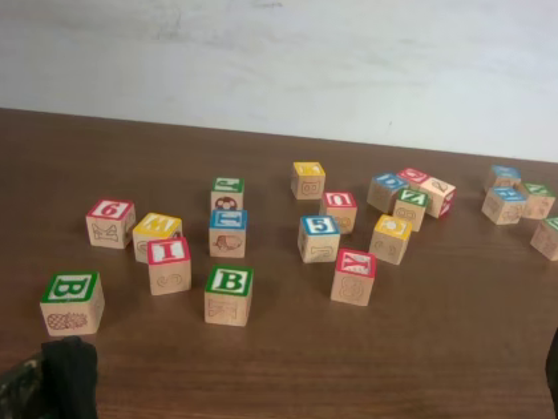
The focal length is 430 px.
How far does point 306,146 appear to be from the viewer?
0.588 metres

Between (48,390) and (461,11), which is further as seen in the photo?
(461,11)

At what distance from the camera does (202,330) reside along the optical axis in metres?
0.310

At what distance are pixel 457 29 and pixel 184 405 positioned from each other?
520 mm

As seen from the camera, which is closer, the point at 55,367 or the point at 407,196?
the point at 55,367

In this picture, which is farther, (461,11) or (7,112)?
(7,112)

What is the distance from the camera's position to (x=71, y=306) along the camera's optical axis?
0.941ft

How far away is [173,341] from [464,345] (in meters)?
0.211

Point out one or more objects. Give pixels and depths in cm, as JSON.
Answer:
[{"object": "white wall", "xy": [308, 45], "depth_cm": 55.2}]

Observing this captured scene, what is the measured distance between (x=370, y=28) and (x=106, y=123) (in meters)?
0.373

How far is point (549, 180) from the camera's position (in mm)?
564

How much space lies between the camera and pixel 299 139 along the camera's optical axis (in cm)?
61.3

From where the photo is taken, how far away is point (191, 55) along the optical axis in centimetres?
56.8

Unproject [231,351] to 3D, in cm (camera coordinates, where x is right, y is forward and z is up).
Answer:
(-3.2, 29.7, -9.7)

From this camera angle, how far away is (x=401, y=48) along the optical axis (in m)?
0.545

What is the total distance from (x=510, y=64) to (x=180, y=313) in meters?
0.514

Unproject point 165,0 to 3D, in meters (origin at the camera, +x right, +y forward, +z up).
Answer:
(-0.138, 0.535, 0.256)

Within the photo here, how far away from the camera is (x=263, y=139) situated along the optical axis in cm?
60.3
